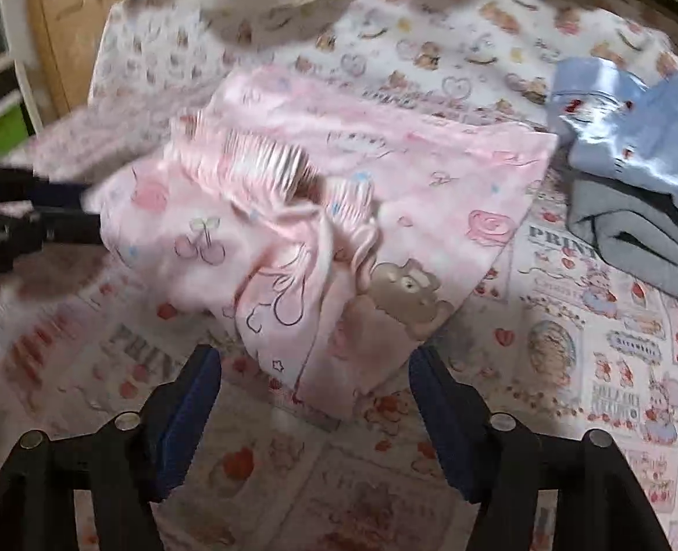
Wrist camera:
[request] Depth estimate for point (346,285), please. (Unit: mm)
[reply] Point (346,285) sits about 145 millimeters away.
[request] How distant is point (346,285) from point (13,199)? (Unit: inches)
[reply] Around 8.9 inches.
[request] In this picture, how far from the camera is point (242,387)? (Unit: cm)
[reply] Estimated at 13.3 centimeters.
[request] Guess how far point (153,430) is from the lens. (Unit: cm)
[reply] About 6.9 centimeters.
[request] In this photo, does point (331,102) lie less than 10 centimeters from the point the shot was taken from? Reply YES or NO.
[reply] NO
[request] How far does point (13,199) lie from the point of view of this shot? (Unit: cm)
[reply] Its depth is about 16.0 centimeters.
